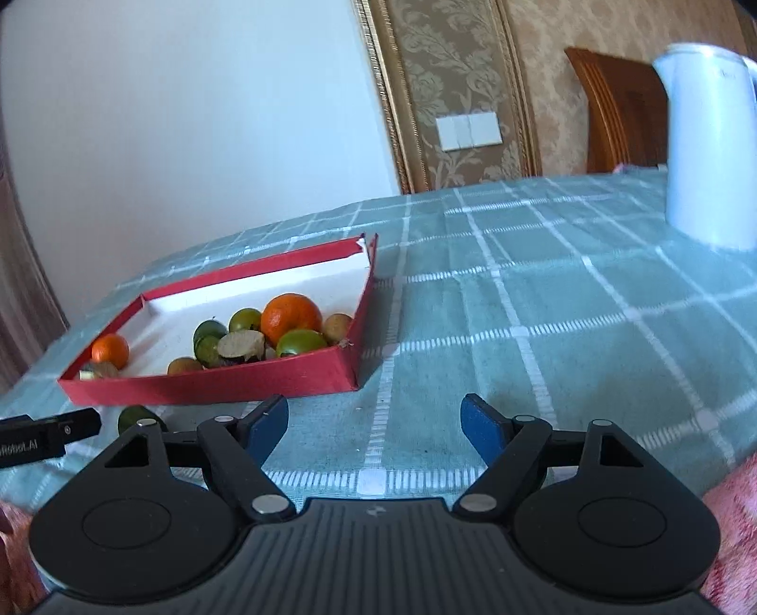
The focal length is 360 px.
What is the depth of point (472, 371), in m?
0.20
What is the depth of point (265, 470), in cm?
17.0
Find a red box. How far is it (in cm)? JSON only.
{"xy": [335, 274], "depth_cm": 36.6}
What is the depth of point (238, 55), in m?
0.69
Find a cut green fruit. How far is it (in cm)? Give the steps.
Pixel: (298, 340)
Edges: (277, 347), (322, 335)
Span in pixels = √((322 − 277)² + (347 − 335)²) = 47 px
Actual span ≈ 3.0 cm
Distance = focal length × actual span / span in pixels = 360 × 3.0 / 47 = 23.0 cm
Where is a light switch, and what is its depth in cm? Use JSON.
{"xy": [485, 127], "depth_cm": 80.2}
